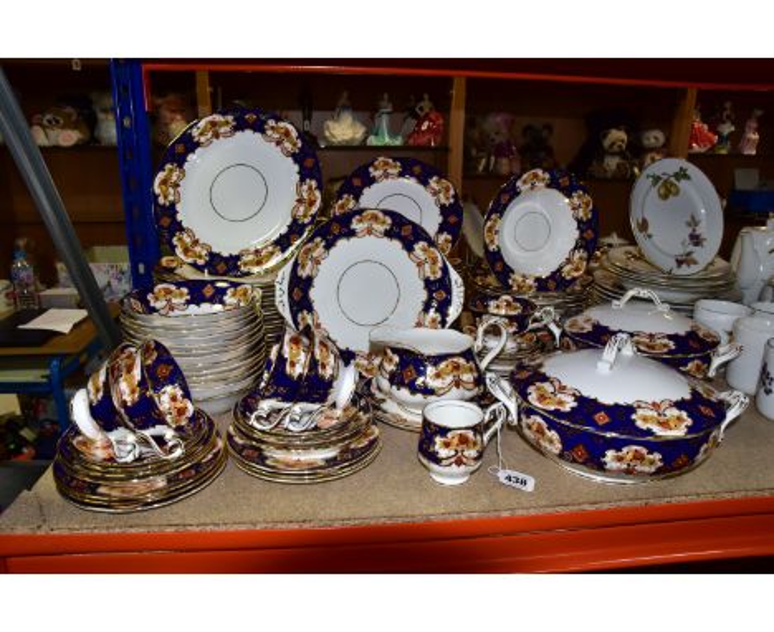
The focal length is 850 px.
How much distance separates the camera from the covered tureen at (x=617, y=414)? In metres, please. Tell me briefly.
The covered tureen at (x=617, y=414) sits about 0.90 metres away.
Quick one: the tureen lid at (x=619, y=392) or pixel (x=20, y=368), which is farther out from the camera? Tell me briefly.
Pixel (x=20, y=368) is farther.
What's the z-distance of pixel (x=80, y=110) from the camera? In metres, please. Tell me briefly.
Roughly 2.22 metres.
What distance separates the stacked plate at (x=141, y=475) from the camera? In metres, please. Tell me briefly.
It's about 0.88 metres away.
